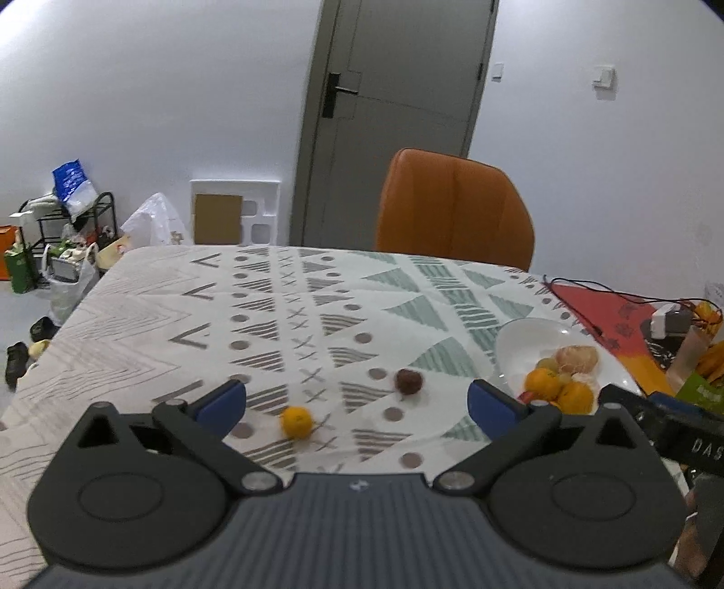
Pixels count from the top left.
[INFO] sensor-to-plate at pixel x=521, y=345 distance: 14 in
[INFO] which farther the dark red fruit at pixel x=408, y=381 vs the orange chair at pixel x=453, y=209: the orange chair
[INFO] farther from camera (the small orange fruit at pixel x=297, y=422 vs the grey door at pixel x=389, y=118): the grey door
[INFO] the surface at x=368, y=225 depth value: 70 in
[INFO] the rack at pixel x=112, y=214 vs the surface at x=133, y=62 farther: the rack at pixel x=112, y=214
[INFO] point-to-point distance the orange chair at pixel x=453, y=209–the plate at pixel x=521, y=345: 22 in
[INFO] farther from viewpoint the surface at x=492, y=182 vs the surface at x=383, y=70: the surface at x=383, y=70
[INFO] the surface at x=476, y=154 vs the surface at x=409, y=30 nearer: the surface at x=409, y=30
